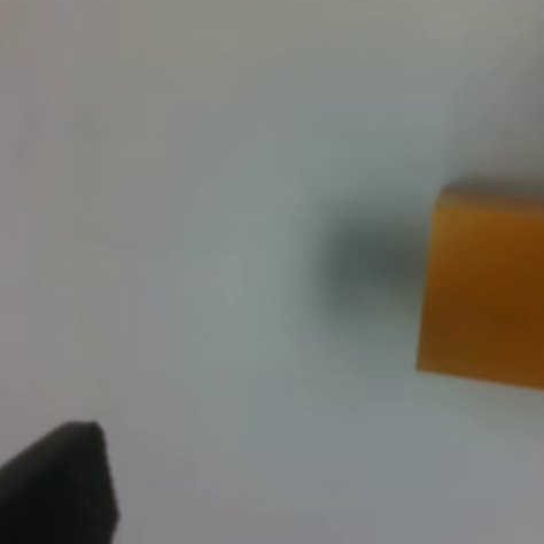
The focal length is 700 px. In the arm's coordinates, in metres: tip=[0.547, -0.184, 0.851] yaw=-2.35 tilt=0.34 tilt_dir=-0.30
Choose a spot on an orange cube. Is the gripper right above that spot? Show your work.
Orange cube: pixel (510, 294)
Going straight down, the gripper lands at: (412, 352)
Offset right in the picture ≈ 0.023 m
Offset up in the picture ≈ 0.020 m
Picture right, in the arm's axes = (cos(yaw), sin(yaw)) = (cos(-2.35), sin(-2.35)) = (-0.703, -0.711)
Picture up, in the arm's axes = (-sin(yaw), cos(yaw)) = (0.711, -0.703)
Move = offset right * picture right + offset up * picture up = 0.023 * (-0.703, -0.711) + 0.020 * (0.711, -0.703) = (-0.002, -0.030) m
Goal = tip + move = (0.547, -0.184) + (-0.002, -0.030) = (0.545, -0.214) m
Distance to move = sqrt((-0.002)^2 + (-0.030)^2) = 0.030 m
Lined up (within 0.02 m)? 0.030 >= 0.02, so no
